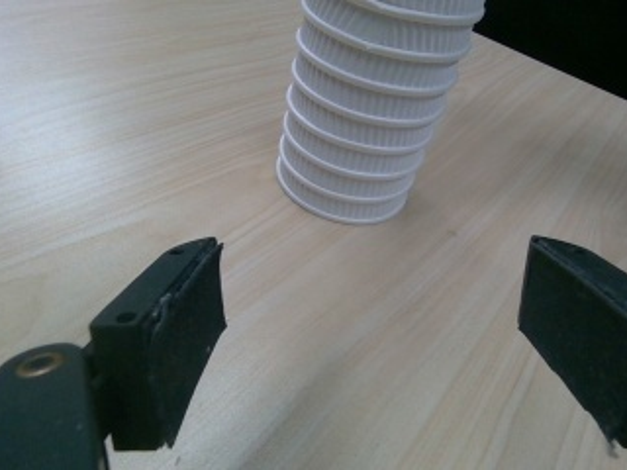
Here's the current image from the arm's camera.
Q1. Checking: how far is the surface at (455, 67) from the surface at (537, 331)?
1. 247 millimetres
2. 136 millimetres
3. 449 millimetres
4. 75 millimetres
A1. 2

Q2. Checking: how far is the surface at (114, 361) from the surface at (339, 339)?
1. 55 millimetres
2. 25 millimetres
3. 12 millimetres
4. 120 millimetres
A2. 4

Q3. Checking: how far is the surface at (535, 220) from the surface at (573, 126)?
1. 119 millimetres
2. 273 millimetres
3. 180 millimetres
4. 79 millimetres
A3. 3

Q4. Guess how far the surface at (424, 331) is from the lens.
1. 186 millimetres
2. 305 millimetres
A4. 1

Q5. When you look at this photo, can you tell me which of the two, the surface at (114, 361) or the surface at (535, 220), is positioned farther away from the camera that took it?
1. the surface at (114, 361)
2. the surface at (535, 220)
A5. 2

